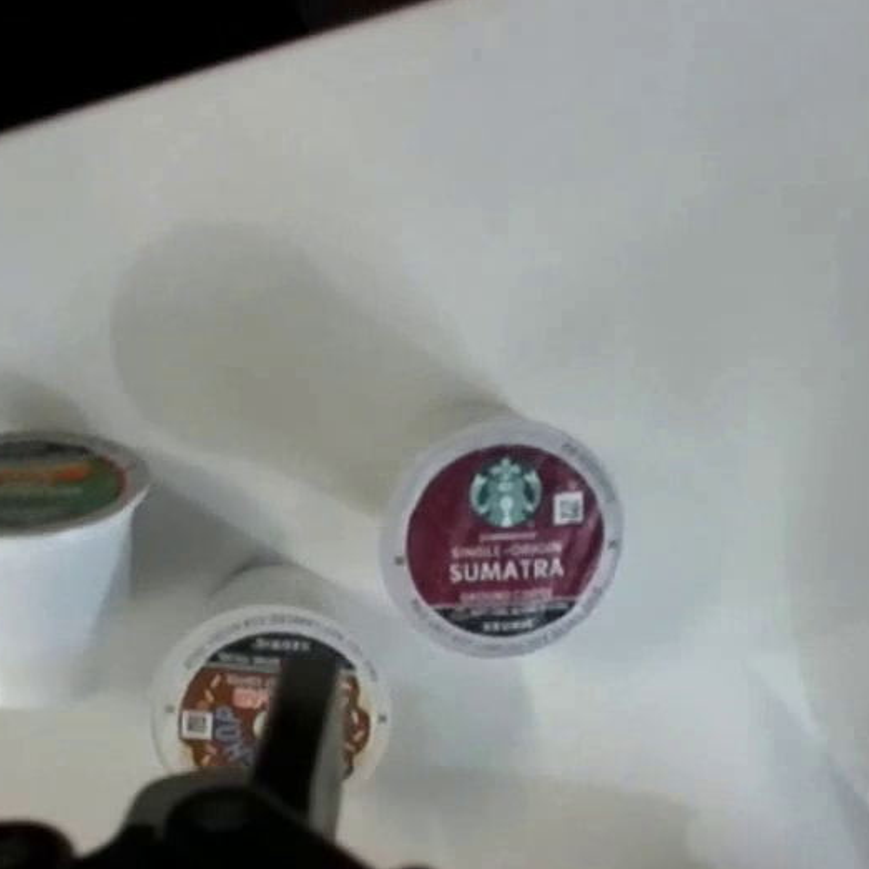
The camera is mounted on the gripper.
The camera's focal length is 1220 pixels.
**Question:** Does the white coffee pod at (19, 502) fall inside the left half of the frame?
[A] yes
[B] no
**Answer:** A

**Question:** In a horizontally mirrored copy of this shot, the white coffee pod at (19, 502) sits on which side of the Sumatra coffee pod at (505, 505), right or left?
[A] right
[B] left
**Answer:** A

